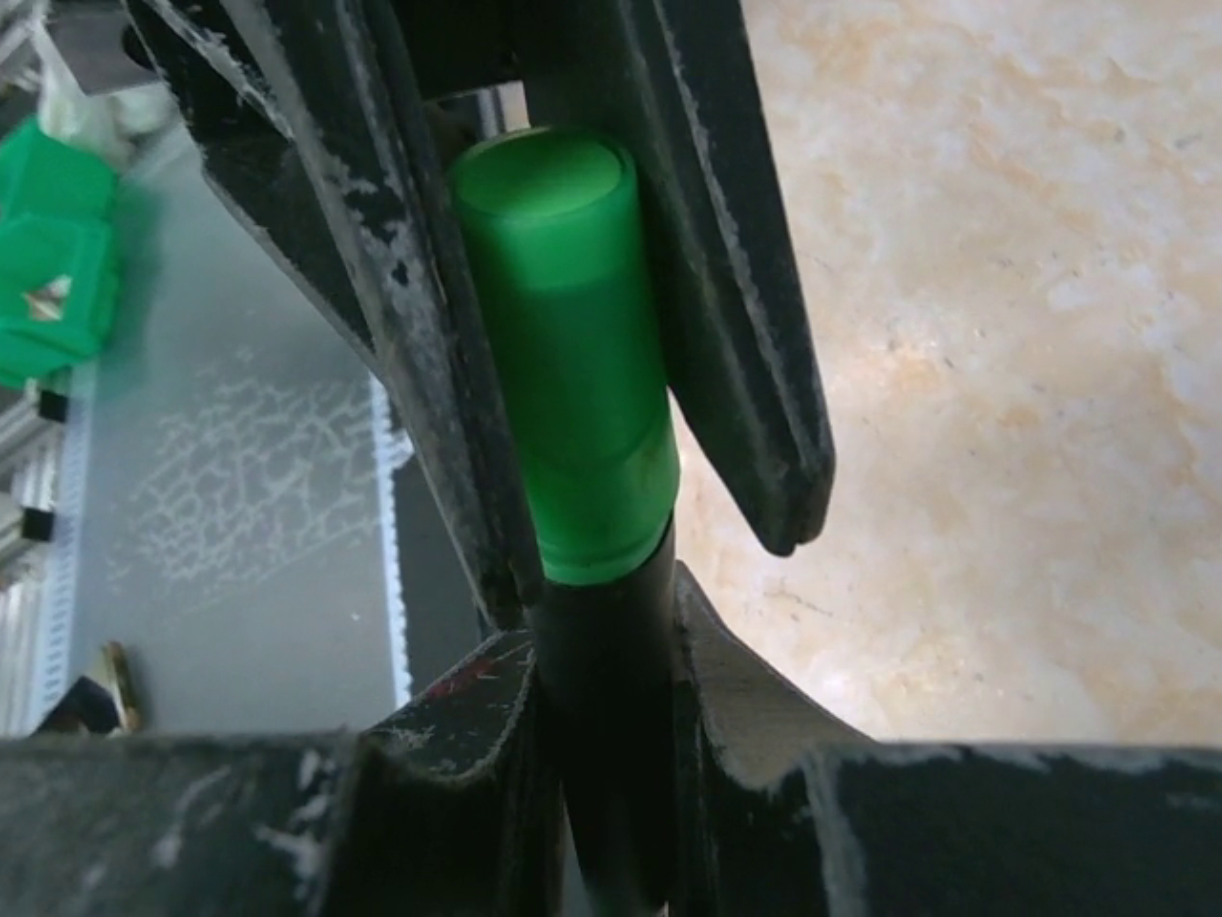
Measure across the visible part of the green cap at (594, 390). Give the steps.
Real size ≈ 4.4 cm
Edges: (531, 131), (637, 565)
Apparent size = sqrt((637 - 531)^2 + (565 - 131)^2) = 447 px
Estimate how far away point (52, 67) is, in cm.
78.9
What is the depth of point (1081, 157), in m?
0.351
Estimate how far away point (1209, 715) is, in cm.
27.4
